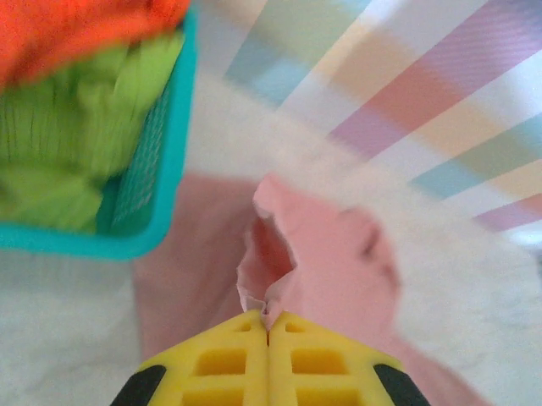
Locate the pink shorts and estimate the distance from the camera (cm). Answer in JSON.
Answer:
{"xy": [322, 263], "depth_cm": 40.1}

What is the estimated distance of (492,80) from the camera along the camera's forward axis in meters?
0.380

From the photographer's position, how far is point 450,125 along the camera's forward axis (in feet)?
1.470

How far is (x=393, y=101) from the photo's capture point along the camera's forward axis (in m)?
0.430

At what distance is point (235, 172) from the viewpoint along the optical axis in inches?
15.65

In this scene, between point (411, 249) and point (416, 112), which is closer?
point (416, 112)

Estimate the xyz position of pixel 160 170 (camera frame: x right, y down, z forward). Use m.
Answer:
(-0.077, -0.025, 0.242)

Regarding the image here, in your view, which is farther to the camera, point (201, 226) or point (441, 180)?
point (441, 180)

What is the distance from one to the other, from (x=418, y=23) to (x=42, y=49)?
338 millimetres

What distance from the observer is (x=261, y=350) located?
69 millimetres

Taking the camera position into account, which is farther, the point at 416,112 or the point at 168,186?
the point at 416,112

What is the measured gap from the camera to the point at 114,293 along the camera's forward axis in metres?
0.290

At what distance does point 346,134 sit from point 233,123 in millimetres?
177

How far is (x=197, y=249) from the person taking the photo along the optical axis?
1.116ft

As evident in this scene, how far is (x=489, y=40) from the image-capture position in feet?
1.122

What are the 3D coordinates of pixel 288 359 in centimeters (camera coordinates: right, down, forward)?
(0.4, 3.1, 6.6)

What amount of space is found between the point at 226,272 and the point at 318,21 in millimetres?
285

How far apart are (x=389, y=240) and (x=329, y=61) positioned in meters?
0.266
